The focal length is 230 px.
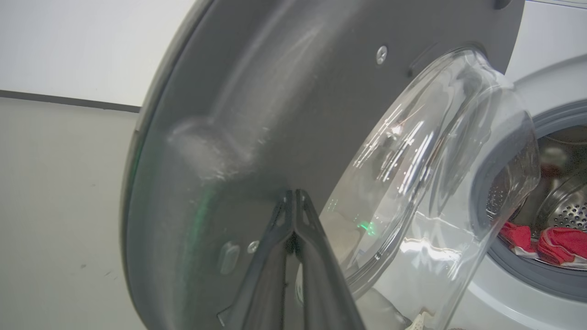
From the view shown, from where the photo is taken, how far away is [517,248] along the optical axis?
0.410 m

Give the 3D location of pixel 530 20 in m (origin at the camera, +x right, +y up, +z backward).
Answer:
(0.328, 0.196, -0.281)

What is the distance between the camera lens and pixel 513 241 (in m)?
0.418

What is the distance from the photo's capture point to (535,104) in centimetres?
30.6

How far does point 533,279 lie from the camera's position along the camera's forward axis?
37.1 centimetres

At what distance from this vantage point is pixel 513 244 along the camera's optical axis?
0.416 metres

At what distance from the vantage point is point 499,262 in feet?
1.299

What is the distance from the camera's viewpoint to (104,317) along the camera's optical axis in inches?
16.95

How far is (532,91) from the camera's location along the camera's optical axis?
304 millimetres

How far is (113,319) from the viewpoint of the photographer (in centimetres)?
42.7
